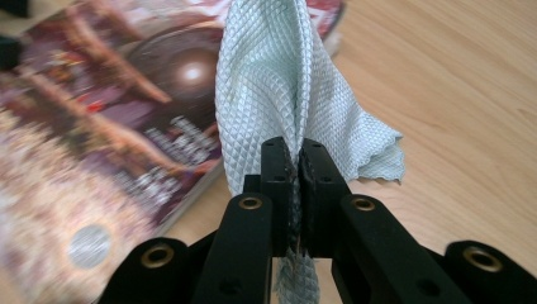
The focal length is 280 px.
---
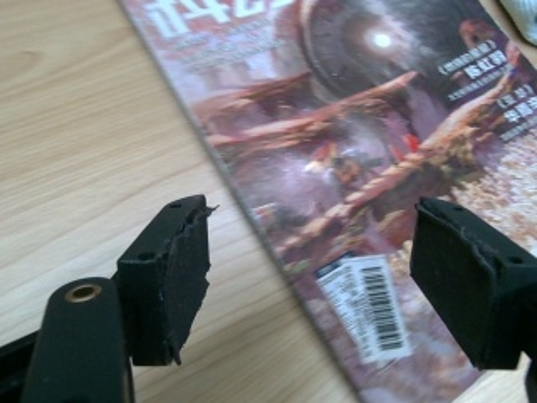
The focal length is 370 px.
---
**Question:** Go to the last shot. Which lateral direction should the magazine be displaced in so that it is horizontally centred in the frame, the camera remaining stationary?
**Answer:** Left.

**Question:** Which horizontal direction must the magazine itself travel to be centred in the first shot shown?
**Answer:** Right.

